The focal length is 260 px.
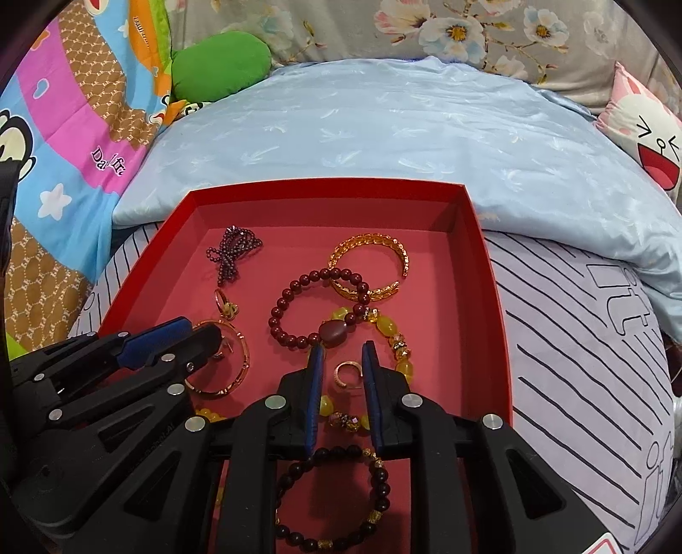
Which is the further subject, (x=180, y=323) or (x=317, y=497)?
(x=180, y=323)

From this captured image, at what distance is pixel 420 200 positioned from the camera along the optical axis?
7.23 inches

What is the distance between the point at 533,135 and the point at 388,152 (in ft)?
0.872

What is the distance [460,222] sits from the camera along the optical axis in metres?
0.171

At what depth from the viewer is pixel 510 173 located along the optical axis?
200mm

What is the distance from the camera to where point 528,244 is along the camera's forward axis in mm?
186

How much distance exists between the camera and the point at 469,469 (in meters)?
0.057

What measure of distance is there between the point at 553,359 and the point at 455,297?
0.084 meters

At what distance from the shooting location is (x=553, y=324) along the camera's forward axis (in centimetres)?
14.2

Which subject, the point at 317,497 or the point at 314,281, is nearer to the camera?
the point at 317,497

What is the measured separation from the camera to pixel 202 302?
7.36 inches

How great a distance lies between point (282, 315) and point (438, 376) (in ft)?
0.347

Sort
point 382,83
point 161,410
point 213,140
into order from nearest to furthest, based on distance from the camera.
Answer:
point 161,410 → point 213,140 → point 382,83

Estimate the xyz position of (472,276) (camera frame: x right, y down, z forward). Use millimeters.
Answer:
(77, -6, 145)

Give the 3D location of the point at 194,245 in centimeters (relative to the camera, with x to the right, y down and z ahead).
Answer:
(-14.2, -4.0, 22.2)

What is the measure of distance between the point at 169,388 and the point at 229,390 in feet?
0.244

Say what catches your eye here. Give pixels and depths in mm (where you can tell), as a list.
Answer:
- dark bead bracelet (375, 503)
- red tray (492, 299): 113 mm

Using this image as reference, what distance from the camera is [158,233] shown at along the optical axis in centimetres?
17.5
